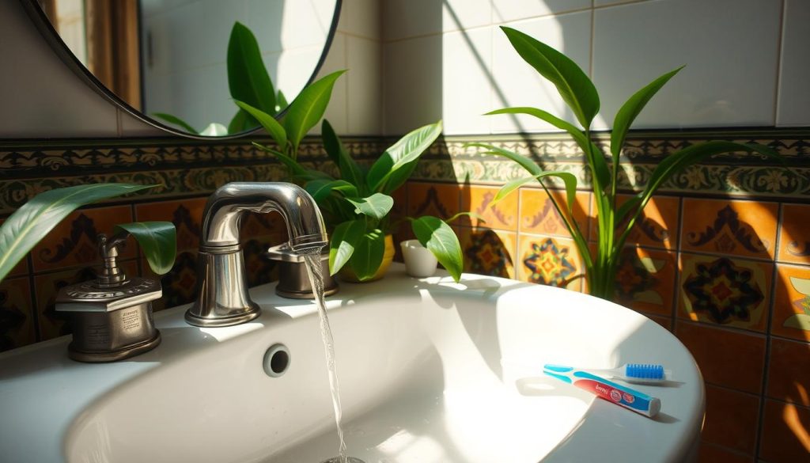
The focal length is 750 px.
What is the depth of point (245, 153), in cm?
116.2
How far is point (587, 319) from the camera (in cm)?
97.4
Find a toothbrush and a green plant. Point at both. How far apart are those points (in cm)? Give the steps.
Toothbrush: at (633, 373), depth ≈ 78.5 cm
Green plant: at (597, 158), depth ≈ 105.3 cm
Difference in the image plane ≈ 25.3 cm
Depth difference = 105.3 − 78.5 = 26.8 cm
Total distance = √(difference in the image plane² + depth difference²) = √(25.3² + 26.8²) = 36.9 cm
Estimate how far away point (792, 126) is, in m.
0.977
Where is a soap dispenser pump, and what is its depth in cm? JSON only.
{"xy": [111, 311], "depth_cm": 83.2}
